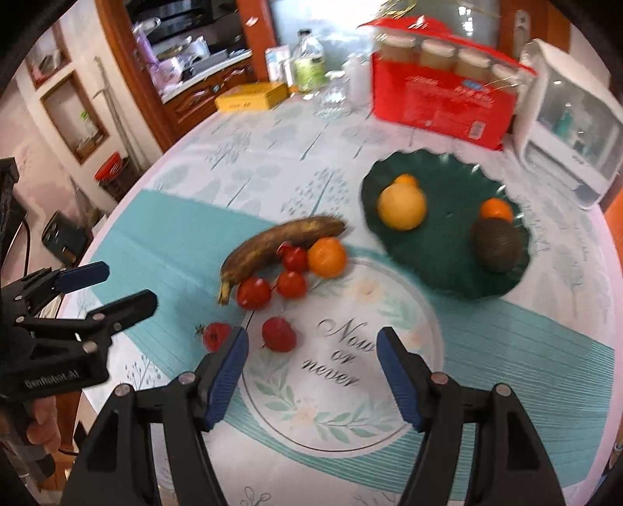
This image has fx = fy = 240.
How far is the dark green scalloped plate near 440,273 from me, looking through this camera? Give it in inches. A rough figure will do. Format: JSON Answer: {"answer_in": 9}
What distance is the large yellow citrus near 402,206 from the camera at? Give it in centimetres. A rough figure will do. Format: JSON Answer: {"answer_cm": 23}
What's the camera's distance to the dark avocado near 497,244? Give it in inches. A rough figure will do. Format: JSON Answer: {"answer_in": 7}
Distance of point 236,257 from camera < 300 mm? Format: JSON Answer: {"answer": true}
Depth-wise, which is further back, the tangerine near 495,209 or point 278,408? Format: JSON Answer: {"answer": "tangerine near 495,209"}
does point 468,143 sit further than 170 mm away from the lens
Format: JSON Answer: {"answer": true}
